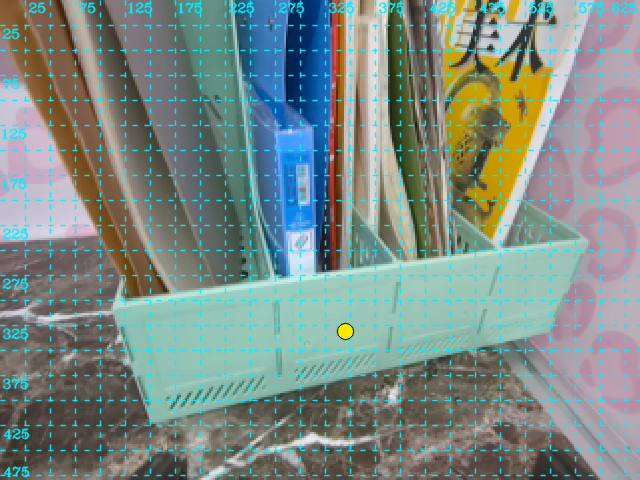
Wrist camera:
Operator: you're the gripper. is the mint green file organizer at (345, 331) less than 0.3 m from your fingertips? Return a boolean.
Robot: True
